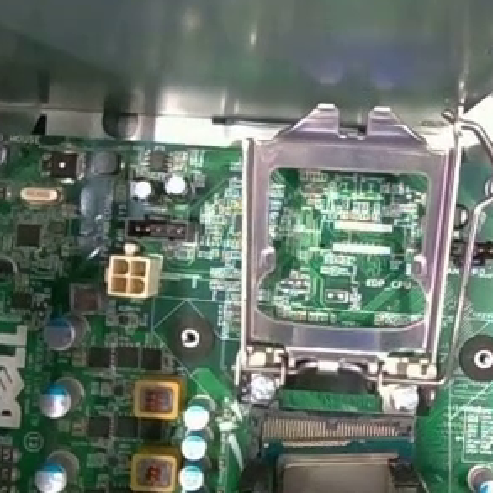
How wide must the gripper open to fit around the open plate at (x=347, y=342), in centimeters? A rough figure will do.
5 cm wide.
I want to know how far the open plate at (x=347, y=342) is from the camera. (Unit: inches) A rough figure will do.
It's roughly 7 in from the lens.
